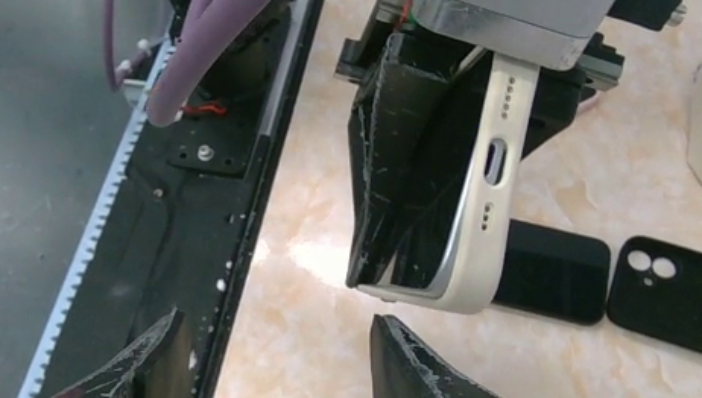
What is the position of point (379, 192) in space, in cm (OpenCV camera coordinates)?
(1.0, -0.2, 25.2)

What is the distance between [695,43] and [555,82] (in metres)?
0.499

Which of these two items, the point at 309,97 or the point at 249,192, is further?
the point at 309,97

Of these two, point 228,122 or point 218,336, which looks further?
point 228,122

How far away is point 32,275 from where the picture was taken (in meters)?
0.505

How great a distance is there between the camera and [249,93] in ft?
1.926

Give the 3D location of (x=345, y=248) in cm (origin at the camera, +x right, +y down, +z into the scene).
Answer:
(-0.5, 4.0, 52.4)

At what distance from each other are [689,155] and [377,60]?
1.335ft

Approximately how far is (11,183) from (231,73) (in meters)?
0.214

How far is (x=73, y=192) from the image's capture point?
546 millimetres

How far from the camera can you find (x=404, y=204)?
0.253m

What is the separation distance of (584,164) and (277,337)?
0.290 meters

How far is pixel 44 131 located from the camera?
58.0cm

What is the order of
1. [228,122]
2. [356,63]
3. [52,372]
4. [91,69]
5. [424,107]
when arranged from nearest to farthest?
[424,107] < [356,63] < [52,372] < [228,122] < [91,69]

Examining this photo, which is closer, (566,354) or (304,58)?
(566,354)

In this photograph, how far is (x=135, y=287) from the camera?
0.499 m

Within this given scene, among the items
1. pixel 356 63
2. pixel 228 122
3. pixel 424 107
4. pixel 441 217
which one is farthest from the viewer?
pixel 228 122

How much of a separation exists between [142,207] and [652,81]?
45.7cm

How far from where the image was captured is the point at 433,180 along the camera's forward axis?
240 millimetres

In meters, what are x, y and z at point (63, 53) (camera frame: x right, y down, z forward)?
(-0.281, -0.141, 0.628)

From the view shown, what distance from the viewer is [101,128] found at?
1.906ft

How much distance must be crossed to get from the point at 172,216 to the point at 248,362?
5.54 inches

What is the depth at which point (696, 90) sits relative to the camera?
55.2 cm
